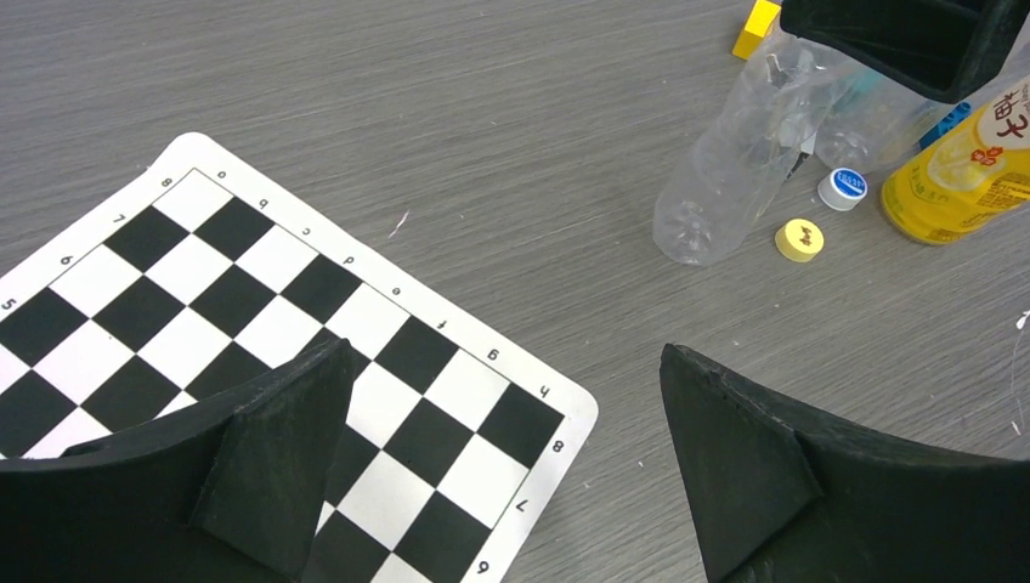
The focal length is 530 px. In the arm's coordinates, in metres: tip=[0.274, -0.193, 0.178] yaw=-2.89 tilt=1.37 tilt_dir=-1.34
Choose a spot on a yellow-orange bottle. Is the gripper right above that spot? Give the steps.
Yellow-orange bottle: at (960, 185)
Spot straight below the gripper: (478, 465)
Gap right in the picture ≈ 0.309 m
Gap up in the picture ≈ 0.171 m
Picture right, in the arm's axes = (cos(yaw), sin(yaw)) = (cos(-2.89), sin(-2.89)) = (-0.969, -0.249)
Picture up, in the arm's axes = (-sin(yaw), cos(yaw)) = (0.249, -0.969)
Move = gap right · picture right + gap up · picture up = 0.309 · (-0.969, -0.249) + 0.171 · (0.249, -0.969) = (-0.257, -0.243) m
Target = tip + move = (0.274, -0.193) + (-0.257, -0.243) = (0.017, -0.436) m
Distance to move = √((-0.257)² + (-0.243)²) = 0.354 m
Lined up (within 0.02 m)? 0.354 ≥ 0.02, so no
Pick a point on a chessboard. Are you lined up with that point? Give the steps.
Chessboard: at (202, 278)
Spot straight below the gripper: (478, 465)
Gap right in the picture ≈ -0.173 m
Gap up in the picture ≈ 0.105 m
Picture right, in the arm's axes = (cos(yaw), sin(yaw)) = (cos(-2.89), sin(-2.89)) = (-0.969, -0.249)
Picture up, in the arm's axes = (-sin(yaw), cos(yaw)) = (0.249, -0.969)
Move = gap right · picture right + gap up · picture up = -0.173 · (-0.969, -0.249) + 0.105 · (0.249, -0.969) = (0.194, -0.059) m
Target = tip + move = (0.274, -0.193) + (0.194, -0.059) = (0.468, -0.252) m
Distance to move = √(0.194² + (-0.059)²) = 0.203 m
Lined up (within 0.02 m)? 0.203 ≥ 0.02, so no
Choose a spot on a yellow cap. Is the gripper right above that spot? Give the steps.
Yellow cap: at (799, 237)
Spot straight below the gripper: (478, 465)
Gap right in the picture ≈ 0.221 m
Gap up in the picture ≈ 0.156 m
Picture right, in the arm's axes = (cos(yaw), sin(yaw)) = (cos(-2.89), sin(-2.89)) = (-0.969, -0.249)
Picture up, in the arm's axes = (-sin(yaw), cos(yaw)) = (0.249, -0.969)
Move = gap right · picture right + gap up · picture up = 0.221 · (-0.969, -0.249) + 0.156 · (0.249, -0.969) = (-0.175, -0.206) m
Target = tip + move = (0.274, -0.193) + (-0.175, -0.206) = (0.099, -0.399) m
Distance to move = √((-0.175)² + (-0.206)²) = 0.270 m
Lined up (within 0.02 m)? 0.270 ≥ 0.02, so no
